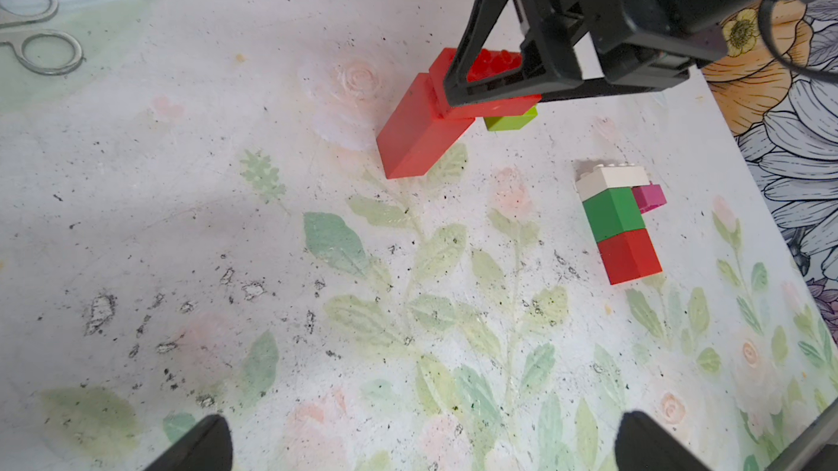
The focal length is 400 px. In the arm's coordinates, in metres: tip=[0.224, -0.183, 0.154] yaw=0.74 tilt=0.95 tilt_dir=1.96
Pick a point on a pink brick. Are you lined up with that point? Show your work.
Pink brick: pixel (651, 195)
Going straight down, the gripper lands at: (313, 412)
Gap right in the image ≈ 0.295 m
Gap up in the image ≈ 0.172 m
Image right, in the arm's axes = (cos(yaw), sin(yaw)) = (cos(0.74), sin(0.74)) = (0.738, 0.674)
Image up, in the arm's axes = (-sin(yaw), cos(yaw)) = (-0.674, 0.738)
Move = gap right * image right + gap up * image up = 0.295 * (0.738, 0.674) + 0.172 * (-0.674, 0.738) = (0.102, 0.326) m
Goal = tip + move = (0.224, -0.183) + (0.102, 0.326) = (0.326, 0.143) m
Distance to move = sqrt(0.102^2 + 0.326^2) = 0.342 m
Lined up (within 0.02 m)? 0.342 >= 0.02, so no
